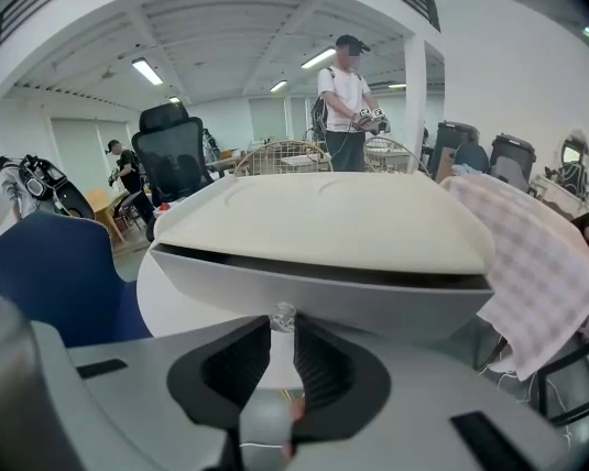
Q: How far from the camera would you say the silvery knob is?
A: 10.1 centimeters, roughly.
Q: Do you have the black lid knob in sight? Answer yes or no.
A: no
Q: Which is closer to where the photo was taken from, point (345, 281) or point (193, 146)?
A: The closer one is point (345, 281).
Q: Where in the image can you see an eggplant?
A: There isn't an eggplant in this view.
